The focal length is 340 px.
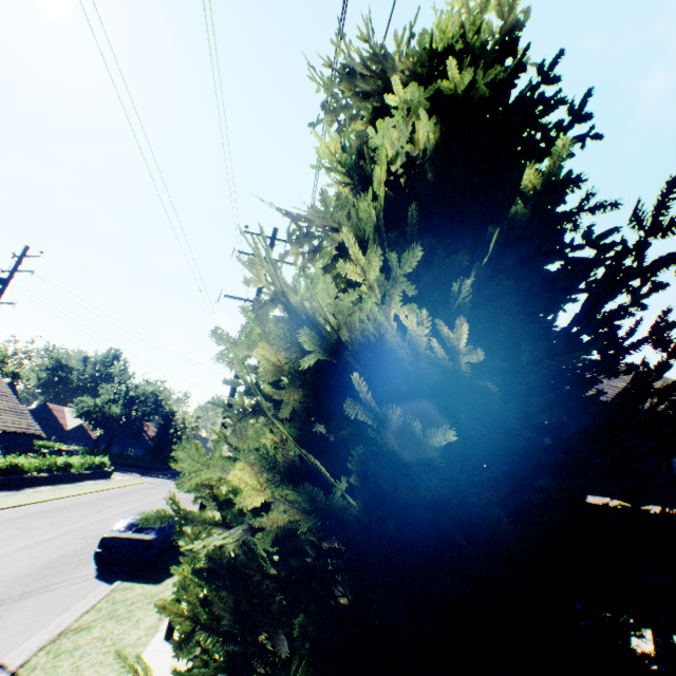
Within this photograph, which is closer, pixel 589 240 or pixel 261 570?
pixel 261 570

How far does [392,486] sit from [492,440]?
56 cm

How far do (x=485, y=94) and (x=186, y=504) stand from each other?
32.0m

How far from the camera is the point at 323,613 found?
5.76 ft

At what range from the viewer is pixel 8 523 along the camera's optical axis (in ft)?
49.4

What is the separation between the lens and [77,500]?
22281 millimetres

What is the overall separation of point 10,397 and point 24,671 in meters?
30.3

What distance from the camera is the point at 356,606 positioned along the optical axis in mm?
1817

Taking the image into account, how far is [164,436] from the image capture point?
2164 inches

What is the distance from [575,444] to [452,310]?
1008 millimetres

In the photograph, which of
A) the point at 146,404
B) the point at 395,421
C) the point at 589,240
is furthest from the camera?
the point at 146,404

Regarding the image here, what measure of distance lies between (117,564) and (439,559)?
14.1m

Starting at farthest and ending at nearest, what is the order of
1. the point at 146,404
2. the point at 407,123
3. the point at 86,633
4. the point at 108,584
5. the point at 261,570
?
the point at 146,404 > the point at 108,584 > the point at 86,633 > the point at 407,123 > the point at 261,570

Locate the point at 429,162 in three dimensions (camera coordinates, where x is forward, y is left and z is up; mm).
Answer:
(2646, -715, 1377)

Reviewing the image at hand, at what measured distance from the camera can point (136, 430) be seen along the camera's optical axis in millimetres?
51062

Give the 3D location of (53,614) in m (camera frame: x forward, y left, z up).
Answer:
(8.44, 7.11, -6.90)

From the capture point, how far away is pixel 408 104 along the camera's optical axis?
239cm

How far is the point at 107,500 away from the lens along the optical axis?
78.1 ft

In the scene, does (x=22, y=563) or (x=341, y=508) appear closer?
(x=341, y=508)

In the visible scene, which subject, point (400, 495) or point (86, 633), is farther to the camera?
point (86, 633)

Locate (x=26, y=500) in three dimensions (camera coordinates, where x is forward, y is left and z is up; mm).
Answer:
(19500, 17946, -9354)

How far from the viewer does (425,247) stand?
167 centimetres

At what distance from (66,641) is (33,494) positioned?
1951 centimetres
